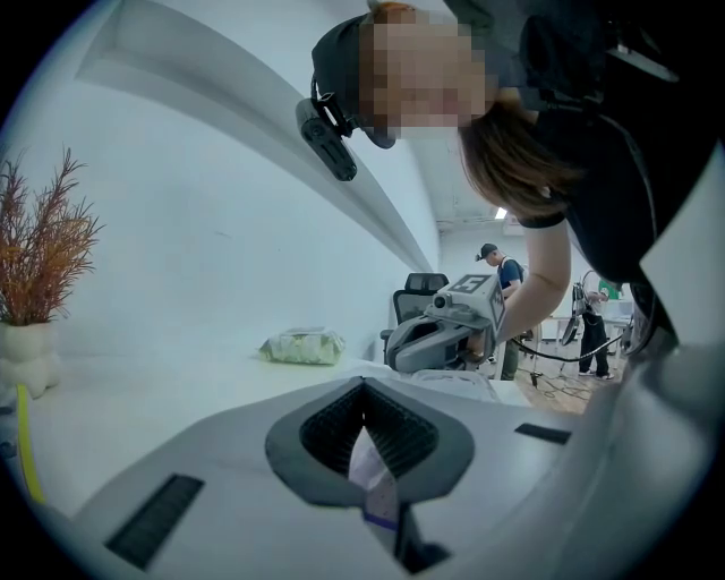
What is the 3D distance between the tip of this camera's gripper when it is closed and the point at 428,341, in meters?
0.096

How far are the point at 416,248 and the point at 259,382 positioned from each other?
1897 millimetres

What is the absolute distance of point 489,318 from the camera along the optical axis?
188mm

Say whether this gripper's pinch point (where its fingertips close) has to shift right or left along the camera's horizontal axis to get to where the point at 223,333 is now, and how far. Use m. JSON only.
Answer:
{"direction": "left", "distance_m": 0.348}

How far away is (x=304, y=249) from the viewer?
60.2 cm

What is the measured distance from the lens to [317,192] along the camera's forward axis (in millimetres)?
661

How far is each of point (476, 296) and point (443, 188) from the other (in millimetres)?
3835

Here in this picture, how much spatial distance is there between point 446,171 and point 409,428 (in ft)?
11.965

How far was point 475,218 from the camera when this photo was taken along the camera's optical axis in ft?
12.762

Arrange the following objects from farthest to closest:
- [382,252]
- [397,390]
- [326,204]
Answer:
1. [382,252]
2. [326,204]
3. [397,390]

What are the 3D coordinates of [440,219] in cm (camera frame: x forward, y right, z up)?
(417.8, 209.3, 196.0)

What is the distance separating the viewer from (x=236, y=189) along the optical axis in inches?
14.39

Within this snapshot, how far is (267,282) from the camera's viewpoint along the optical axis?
18.47 inches

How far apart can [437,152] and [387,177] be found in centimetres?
216.0

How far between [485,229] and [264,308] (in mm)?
5336

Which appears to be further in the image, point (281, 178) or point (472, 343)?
point (281, 178)

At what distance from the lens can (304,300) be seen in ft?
1.960

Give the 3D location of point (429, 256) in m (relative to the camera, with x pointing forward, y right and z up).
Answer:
(2.610, 1.083, 0.566)

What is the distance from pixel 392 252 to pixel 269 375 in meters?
1.425

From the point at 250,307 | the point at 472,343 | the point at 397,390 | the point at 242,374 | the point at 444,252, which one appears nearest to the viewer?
the point at 397,390

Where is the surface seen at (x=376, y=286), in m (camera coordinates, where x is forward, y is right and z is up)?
(1.178, 0.099, 0.039)

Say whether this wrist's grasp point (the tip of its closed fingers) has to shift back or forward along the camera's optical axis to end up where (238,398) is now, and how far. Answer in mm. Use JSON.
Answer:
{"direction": "forward", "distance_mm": 70}

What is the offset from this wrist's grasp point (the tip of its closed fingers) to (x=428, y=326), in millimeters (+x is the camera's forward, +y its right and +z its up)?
(120, 86, 4)

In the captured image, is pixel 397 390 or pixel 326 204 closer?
pixel 397 390

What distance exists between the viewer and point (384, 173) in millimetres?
892

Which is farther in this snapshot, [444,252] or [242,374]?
[444,252]

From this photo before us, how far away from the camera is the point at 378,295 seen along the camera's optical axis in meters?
1.208
